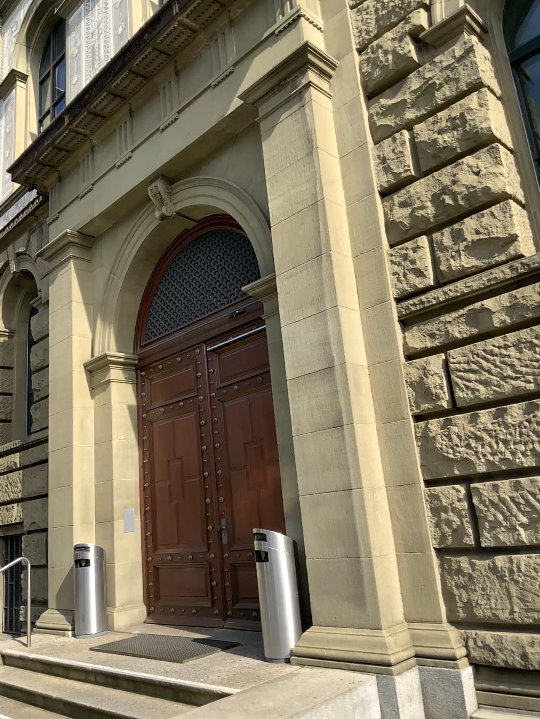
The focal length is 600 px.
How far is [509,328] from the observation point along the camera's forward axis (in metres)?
4.35

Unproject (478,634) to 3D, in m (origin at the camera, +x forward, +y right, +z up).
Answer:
(4.17, 1.45, -1.97)

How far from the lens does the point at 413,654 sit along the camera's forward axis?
434cm

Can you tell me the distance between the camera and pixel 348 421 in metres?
4.89

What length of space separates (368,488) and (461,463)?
28.6 inches

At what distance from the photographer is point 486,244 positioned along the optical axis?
4.61m

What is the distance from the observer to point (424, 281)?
16.3 ft

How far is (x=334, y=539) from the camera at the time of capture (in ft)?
15.8

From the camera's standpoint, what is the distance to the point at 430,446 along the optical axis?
4.62 metres

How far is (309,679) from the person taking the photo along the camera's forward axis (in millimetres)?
4094

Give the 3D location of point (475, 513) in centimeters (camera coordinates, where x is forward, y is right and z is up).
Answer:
(432, 149, -117)

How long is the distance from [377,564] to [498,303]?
2.14 meters

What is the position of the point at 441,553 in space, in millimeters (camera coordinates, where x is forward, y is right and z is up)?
(4492, 1294, -1511)

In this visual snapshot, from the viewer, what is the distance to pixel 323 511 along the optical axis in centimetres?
494
